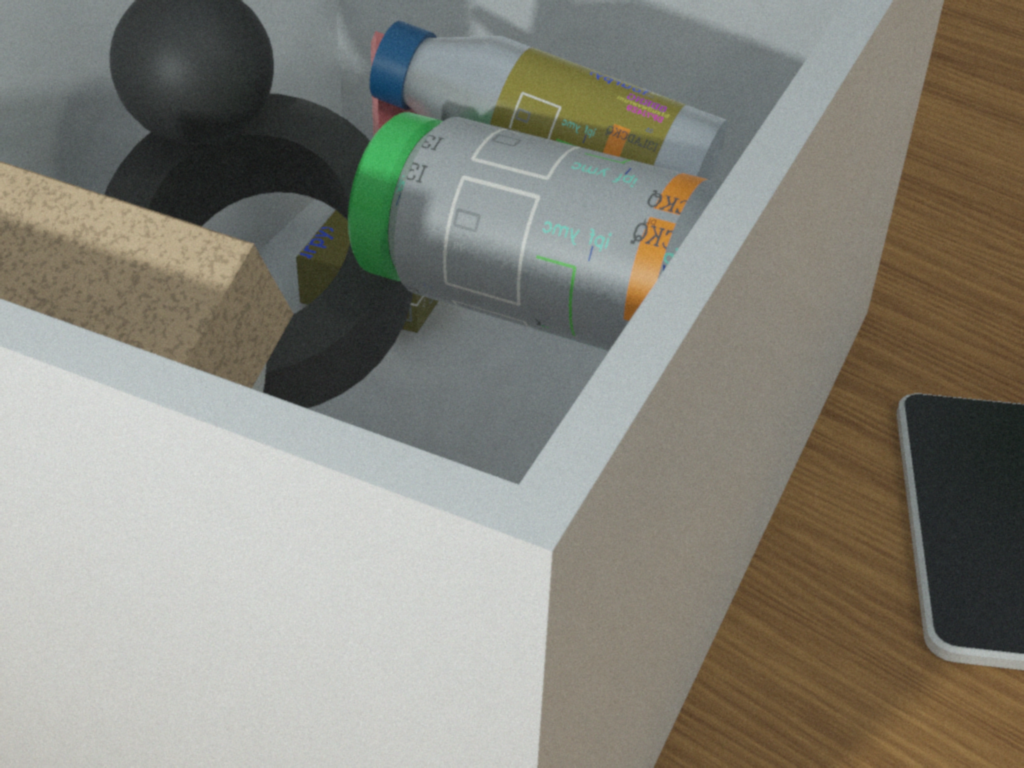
<question>What's the distance from my viewpoint to the ball at (192,67) in cm? Reply in plain English.</question>
<answer>The camera is 47 cm from the ball at (192,67).</answer>
<question>What's the distance from my viewpoint to the bottle at (541,98) in cm? Reply in plain English.</question>
<answer>The camera is 49 cm from the bottle at (541,98).</answer>
<question>What's the distance from my viewpoint to the jar at (518,224) in cm? Reply in plain English.</question>
<answer>The camera is 44 cm from the jar at (518,224).</answer>
<question>What's the distance from my viewpoint to the spot at (733,606) in cm? Reply in plain English.</question>
<answer>The camera is 55 cm from the spot at (733,606).</answer>
<question>What's the distance from my viewpoint to the spot at (321,231) in cm? Reply in plain English.</question>
<answer>The camera is 68 cm from the spot at (321,231).</answer>
<question>What's the distance from my viewpoint to the spot at (515,90) in cm? Reply in plain English.</question>
<answer>The camera is 49 cm from the spot at (515,90).</answer>
